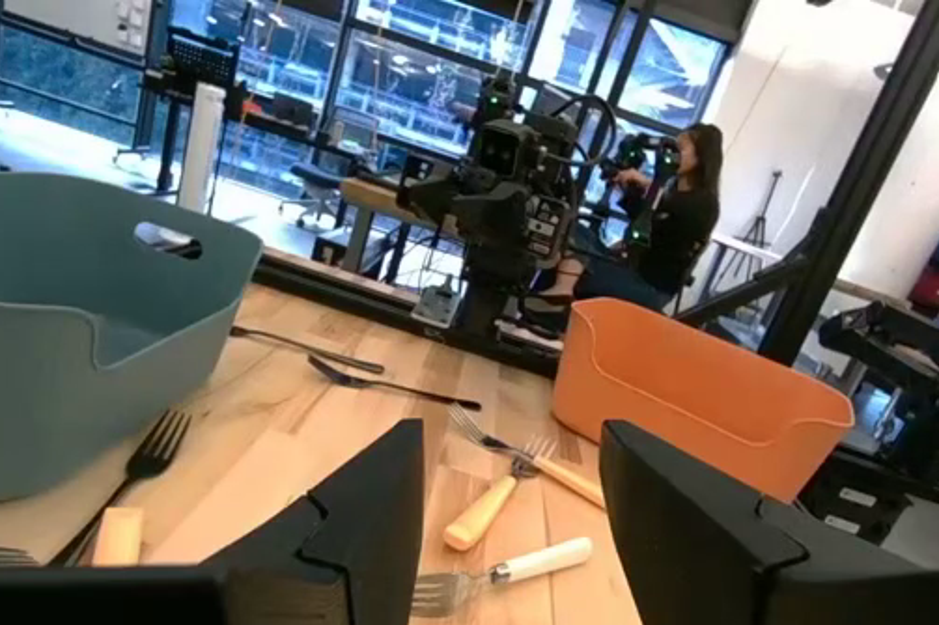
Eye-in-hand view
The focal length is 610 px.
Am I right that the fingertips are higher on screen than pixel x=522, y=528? Yes.
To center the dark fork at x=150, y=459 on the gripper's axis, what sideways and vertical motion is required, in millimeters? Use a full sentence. The alignment correction needed for the dark fork at x=150, y=459 in the tool frame is 197 millimetres left and 136 millimetres down.
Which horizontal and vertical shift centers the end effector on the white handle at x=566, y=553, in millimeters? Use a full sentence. For the TCP to aim directly at the white handle at x=566, y=553, the required in-plane correction is 59 millimetres right and 207 millimetres down.
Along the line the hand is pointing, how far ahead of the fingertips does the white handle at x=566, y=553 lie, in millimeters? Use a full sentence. The approach depth from the fingertips to the white handle at x=566, y=553 is about 224 millimetres.
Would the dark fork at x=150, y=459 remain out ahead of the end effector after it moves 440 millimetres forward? no
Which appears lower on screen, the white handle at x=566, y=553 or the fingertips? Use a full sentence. In the picture, the white handle at x=566, y=553 appears lower than the fingertips.
